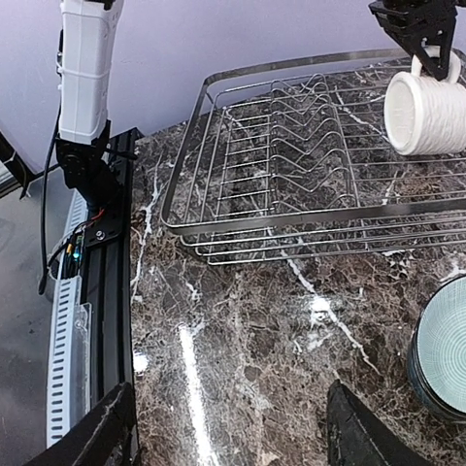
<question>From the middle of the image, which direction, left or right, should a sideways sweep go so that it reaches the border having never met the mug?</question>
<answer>Left.</answer>
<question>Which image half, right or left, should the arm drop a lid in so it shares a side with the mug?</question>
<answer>Right.</answer>
